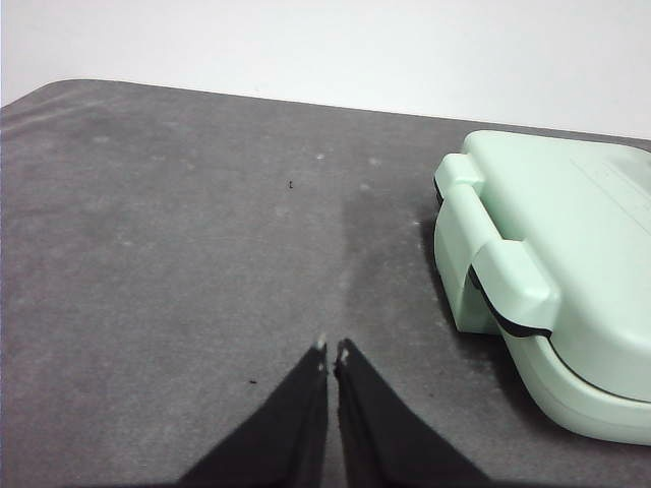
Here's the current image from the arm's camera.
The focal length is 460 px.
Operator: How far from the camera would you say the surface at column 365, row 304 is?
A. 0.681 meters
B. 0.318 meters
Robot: B
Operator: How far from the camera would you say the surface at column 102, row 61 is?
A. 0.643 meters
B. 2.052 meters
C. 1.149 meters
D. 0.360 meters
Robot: A
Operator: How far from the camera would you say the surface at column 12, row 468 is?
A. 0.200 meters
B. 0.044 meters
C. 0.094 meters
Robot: A
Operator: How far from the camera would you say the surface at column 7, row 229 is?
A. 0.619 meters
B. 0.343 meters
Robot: B
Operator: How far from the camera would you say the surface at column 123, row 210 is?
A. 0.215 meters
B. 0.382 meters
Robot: B
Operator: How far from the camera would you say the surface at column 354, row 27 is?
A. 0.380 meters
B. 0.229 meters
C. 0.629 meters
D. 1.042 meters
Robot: C
